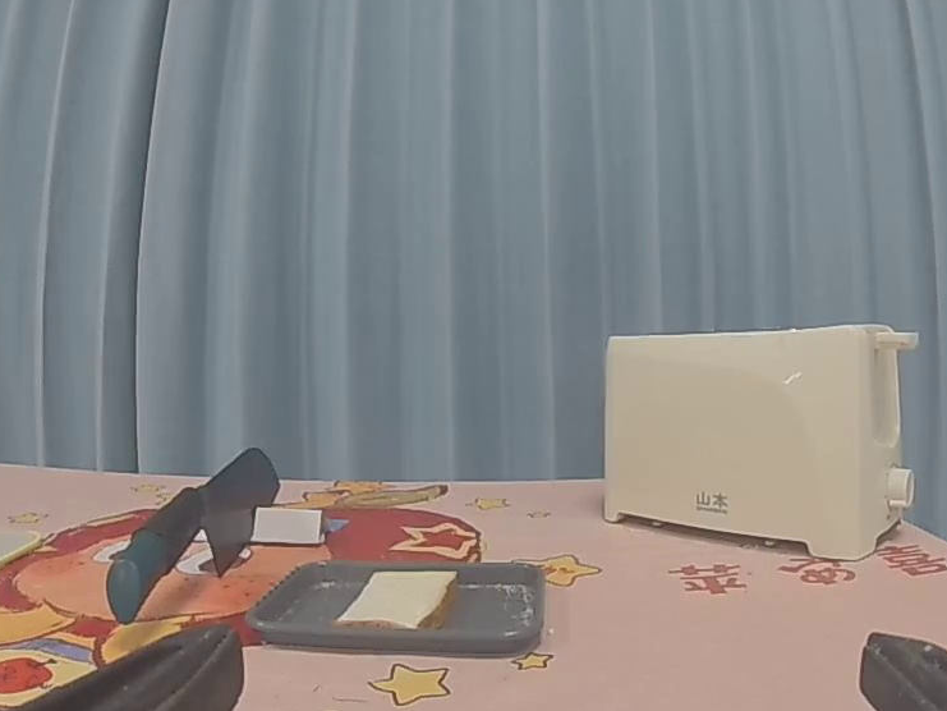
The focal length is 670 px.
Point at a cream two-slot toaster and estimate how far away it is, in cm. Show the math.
Pixel: (766, 434)
Edge pixels: (758, 537), (762, 331)
Apparent size = √((762 - 758)² + (537 - 331)²) = 206 px
Physical size ≈ 14.8 cm
Depth = focal length × physical size / apparent size = 670 × 14.8 / 206 = 48.1 cm
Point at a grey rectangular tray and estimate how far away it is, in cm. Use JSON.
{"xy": [501, 597], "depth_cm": 37.3}
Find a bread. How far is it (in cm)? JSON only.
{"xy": [408, 597], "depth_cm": 34.8}
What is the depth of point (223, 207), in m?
1.247
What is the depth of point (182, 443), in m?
1.211
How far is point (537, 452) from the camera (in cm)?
121.6
